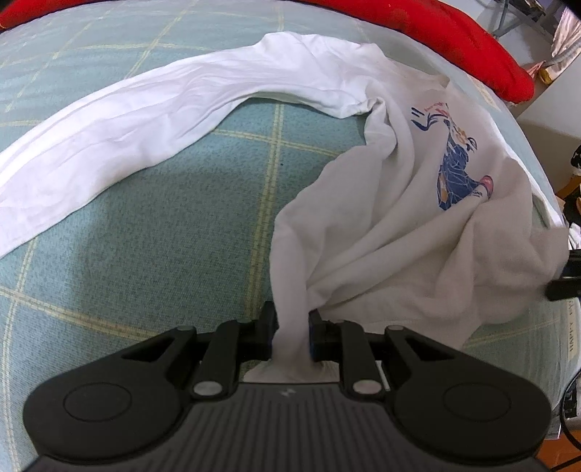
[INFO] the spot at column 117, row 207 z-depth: 14.1 cm
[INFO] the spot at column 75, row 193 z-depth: 13.2 cm
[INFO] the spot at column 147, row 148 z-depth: 15.7 cm
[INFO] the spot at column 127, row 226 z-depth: 13.9 cm
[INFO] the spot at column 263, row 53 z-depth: 24.2 cm
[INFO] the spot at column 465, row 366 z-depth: 6.0 cm
